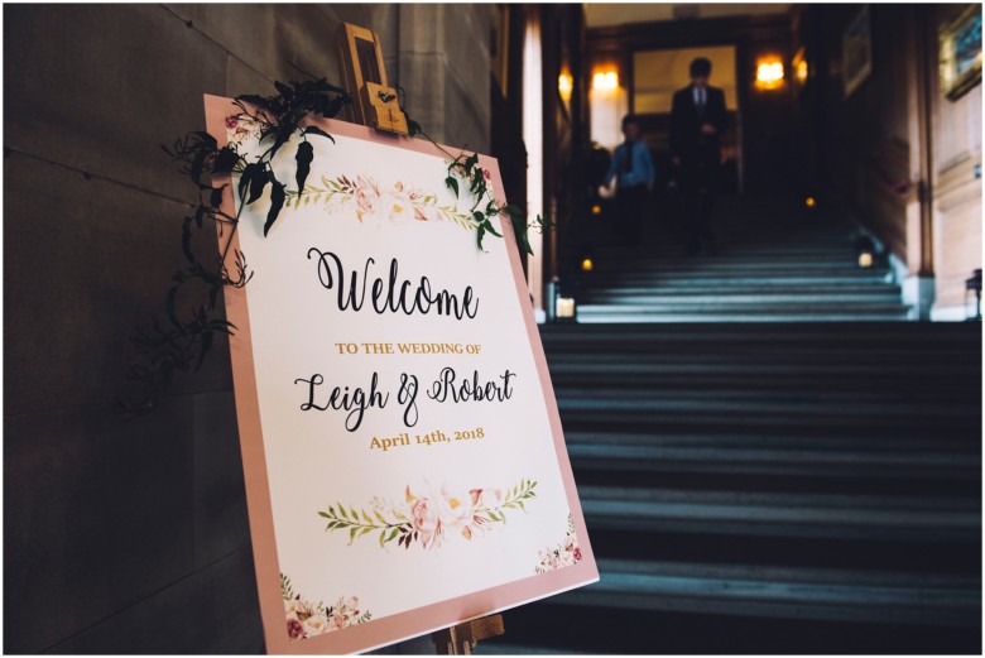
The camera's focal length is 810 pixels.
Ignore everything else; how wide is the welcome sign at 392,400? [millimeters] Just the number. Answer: 488
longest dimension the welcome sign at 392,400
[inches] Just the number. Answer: 31.5
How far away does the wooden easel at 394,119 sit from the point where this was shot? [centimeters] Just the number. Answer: 140.4
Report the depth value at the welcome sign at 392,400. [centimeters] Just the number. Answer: 127.0
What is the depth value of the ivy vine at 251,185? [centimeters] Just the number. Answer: 121.7
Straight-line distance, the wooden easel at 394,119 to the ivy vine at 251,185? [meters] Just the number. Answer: 0.306
